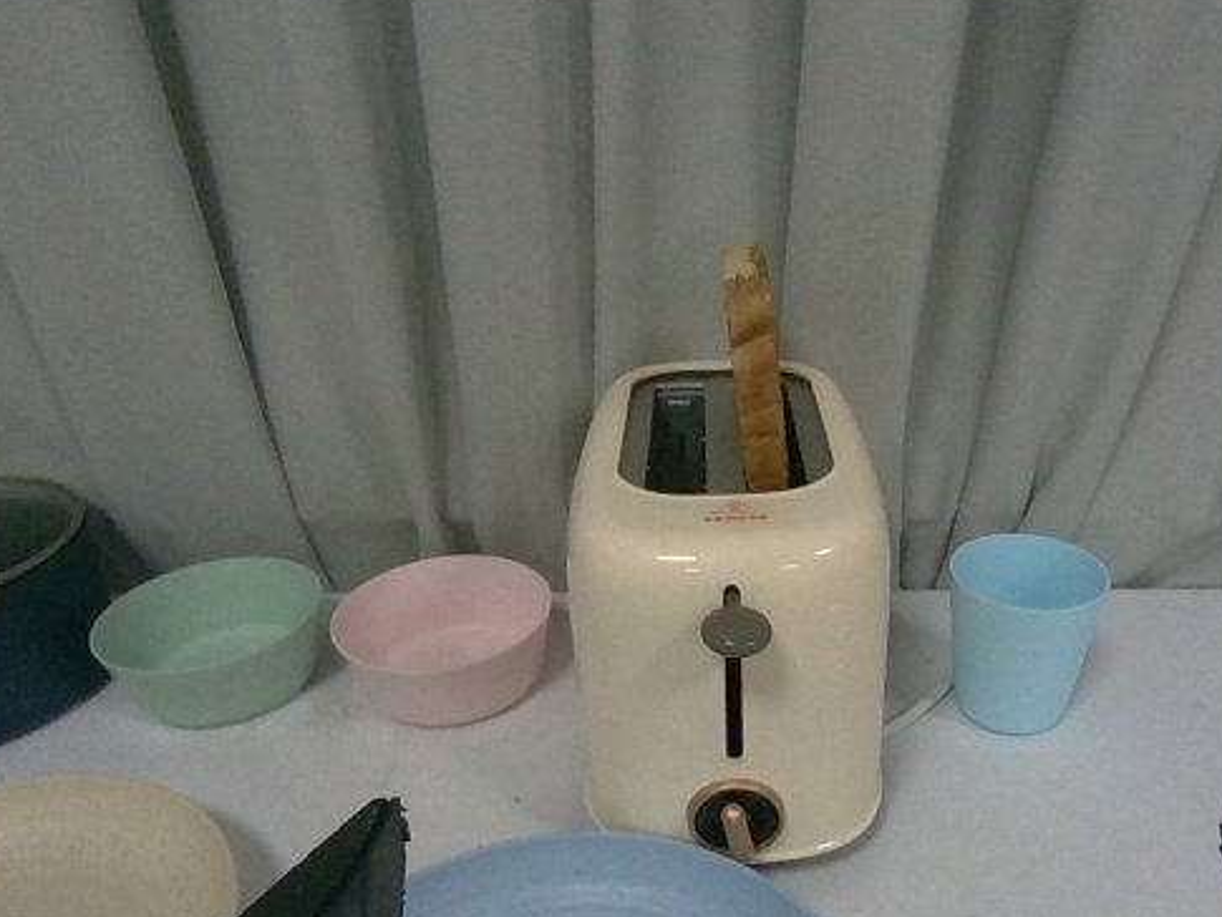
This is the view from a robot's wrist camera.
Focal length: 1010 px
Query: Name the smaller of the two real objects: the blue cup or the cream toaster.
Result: The blue cup
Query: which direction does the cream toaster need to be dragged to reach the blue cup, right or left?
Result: Right
